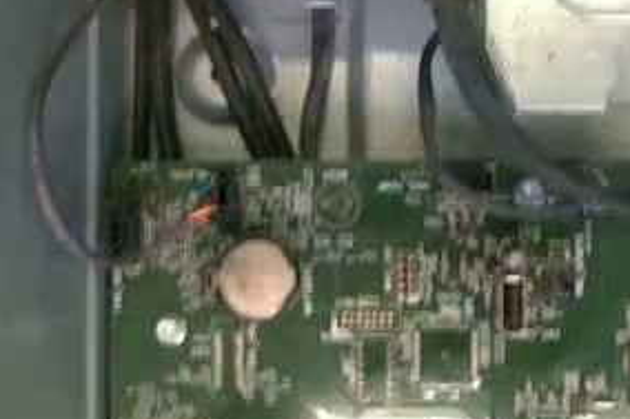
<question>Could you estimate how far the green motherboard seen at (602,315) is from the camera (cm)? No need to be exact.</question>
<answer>around 23 cm</answer>
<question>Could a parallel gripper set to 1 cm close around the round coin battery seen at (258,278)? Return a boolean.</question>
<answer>false</answer>
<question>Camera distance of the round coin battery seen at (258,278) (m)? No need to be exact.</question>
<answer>around 0.22 m</answer>
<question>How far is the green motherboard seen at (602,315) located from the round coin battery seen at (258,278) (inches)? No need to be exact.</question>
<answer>around 4 in</answer>
